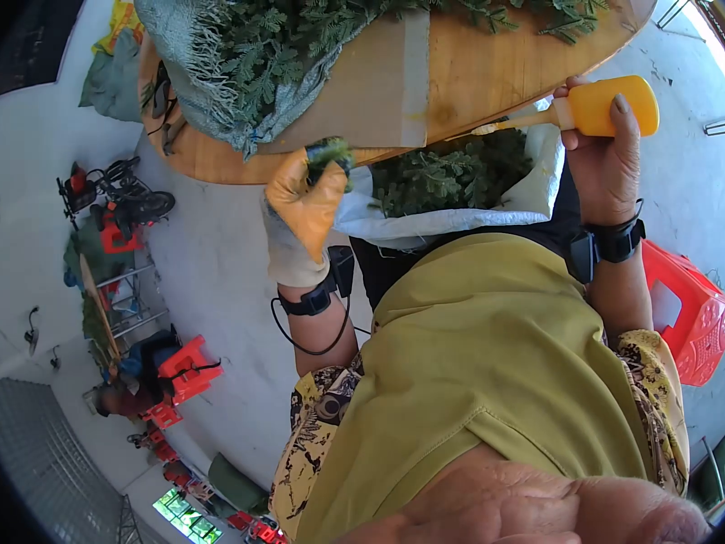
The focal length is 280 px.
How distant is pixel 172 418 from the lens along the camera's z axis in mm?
3808

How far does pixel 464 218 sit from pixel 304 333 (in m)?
0.290

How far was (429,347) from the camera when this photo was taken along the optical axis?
257 mm

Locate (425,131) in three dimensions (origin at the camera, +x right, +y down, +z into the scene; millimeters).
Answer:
(65, -149, 264)

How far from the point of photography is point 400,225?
457 mm

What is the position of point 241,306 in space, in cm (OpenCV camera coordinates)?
(-84.6, 24.6, 181.7)

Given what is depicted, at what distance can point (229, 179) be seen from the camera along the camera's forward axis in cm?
41.6

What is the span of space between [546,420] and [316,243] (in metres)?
0.254

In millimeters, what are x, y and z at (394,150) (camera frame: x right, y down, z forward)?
(35, -137, 294)

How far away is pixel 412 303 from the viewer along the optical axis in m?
0.324

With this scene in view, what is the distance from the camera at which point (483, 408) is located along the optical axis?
17.7cm

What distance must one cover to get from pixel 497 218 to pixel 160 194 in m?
2.470

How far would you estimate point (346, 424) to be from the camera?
0.764 ft

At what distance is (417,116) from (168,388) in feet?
8.905

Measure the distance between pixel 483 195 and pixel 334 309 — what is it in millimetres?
329

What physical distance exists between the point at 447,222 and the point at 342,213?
18.0 cm

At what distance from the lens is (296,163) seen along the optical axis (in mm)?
247

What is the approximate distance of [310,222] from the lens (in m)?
0.257
